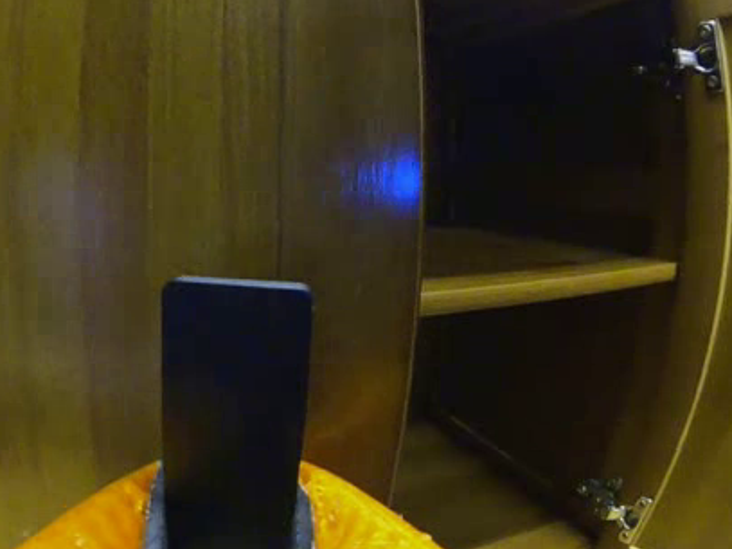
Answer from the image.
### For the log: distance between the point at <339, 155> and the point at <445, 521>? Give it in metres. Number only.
0.440

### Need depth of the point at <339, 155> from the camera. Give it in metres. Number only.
0.139

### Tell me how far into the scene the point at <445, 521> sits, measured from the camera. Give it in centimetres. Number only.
46.8

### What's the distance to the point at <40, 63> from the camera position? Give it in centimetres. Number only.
13.0

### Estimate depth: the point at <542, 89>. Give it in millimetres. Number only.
462

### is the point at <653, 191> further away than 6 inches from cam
Yes.

